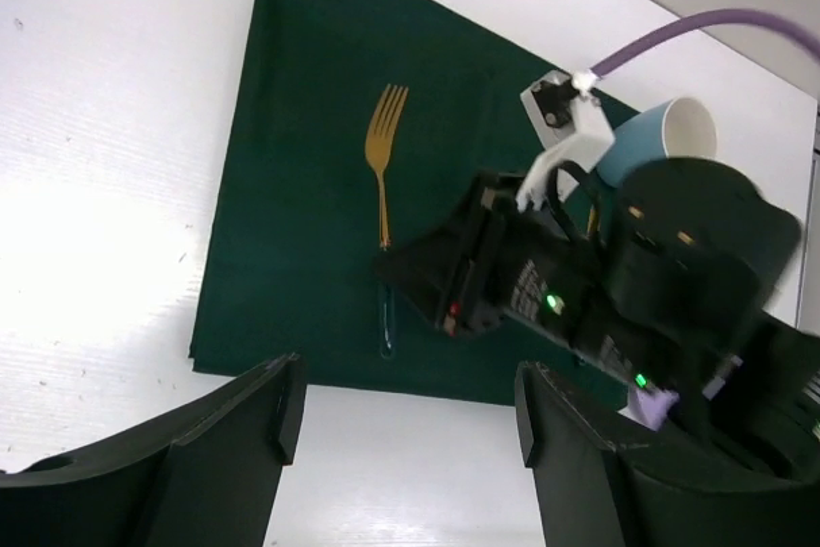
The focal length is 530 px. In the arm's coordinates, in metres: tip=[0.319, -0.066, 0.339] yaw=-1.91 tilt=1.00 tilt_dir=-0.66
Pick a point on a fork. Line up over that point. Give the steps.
Fork: at (388, 114)
Where the gripper would land: (250, 345)
Error right in the image ~ 0.116 m
Error up in the image ~ 0.213 m
Image right, in the arm's axes = (cos(yaw), sin(yaw)) = (cos(-1.91), sin(-1.91)) = (-0.333, -0.943)
Image up, in the arm's axes = (-sin(yaw), cos(yaw)) = (0.943, -0.333)
Move = error right * image right + error up * image up = 0.116 * (-0.333, -0.943) + 0.213 * (0.943, -0.333) = (0.162, -0.180) m
New position = tip + move = (0.319, -0.066) + (0.162, -0.180) = (0.481, -0.246) m
Length of the move = sqrt(0.162**2 + (-0.180)**2) = 0.242 m
Already lined up (within 0.02 m)? 0.242 >= 0.02, so no
